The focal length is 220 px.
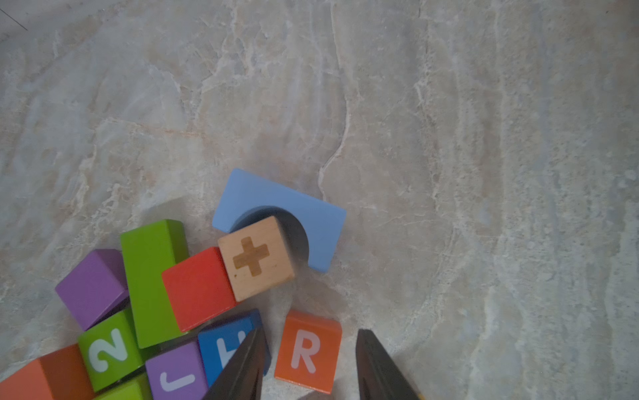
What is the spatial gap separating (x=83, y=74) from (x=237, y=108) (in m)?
0.120

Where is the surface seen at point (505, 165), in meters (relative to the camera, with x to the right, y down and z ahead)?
(0.121, -0.027, 0.138)

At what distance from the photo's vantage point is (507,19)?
0.150m

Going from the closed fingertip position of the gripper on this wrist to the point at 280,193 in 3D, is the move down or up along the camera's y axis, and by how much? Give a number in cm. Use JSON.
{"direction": "up", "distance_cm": 6.0}

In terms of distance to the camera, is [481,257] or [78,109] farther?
[78,109]

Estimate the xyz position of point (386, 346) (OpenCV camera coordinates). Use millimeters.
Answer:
(44, 72, 128)

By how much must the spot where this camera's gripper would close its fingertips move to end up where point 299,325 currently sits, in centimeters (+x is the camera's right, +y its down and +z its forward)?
(-0.6, 0.5, 2.3)

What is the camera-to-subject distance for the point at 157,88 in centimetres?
15.9

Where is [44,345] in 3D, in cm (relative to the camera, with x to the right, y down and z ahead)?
(-16.5, 7.7, 13.9)

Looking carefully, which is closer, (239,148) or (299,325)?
(299,325)

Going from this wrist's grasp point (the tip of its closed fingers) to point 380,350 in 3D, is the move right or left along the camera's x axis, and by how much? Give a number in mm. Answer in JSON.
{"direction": "right", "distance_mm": 24}

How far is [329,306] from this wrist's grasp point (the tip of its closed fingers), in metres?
0.039

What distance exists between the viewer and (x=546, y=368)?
0.123 meters

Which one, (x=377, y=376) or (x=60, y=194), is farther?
(x=60, y=194)

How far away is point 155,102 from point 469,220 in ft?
0.720

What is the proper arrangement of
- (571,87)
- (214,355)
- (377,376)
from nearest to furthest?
(377,376)
(214,355)
(571,87)

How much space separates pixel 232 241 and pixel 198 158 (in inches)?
2.83

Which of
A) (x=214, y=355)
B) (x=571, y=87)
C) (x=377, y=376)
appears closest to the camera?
(x=377, y=376)

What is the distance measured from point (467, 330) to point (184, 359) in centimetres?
15.7

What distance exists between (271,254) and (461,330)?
0.378 ft

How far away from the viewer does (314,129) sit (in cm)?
14.7

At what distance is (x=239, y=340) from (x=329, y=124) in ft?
0.427

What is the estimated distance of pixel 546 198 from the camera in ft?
0.439

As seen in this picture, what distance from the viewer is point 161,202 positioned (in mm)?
147

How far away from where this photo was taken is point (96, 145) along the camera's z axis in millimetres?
156

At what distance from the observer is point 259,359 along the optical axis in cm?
7.7

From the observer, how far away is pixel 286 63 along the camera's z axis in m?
0.155
